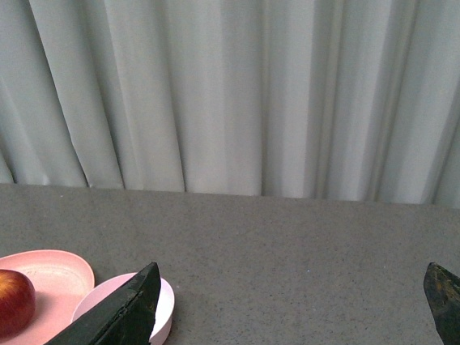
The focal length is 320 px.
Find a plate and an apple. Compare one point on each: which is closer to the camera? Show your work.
Plate: pixel (60, 275), depth ≈ 50.7 cm
Apple: pixel (17, 287), depth ≈ 40.0 cm
Depths: 40.0 < 50.7
Answer: apple
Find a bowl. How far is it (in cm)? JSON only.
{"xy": [164, 309], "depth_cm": 42.0}
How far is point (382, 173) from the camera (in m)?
0.73
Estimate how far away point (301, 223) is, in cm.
63.4
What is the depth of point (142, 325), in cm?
8.7
